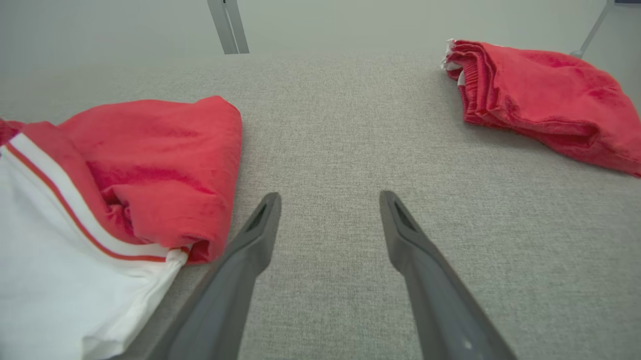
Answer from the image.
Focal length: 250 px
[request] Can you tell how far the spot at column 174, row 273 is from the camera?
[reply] 13.9 cm
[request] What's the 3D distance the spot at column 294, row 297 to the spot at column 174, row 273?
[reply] 7.0 cm
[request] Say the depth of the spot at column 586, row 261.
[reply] 14.5 cm
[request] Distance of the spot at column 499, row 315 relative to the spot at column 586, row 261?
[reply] 7.3 cm
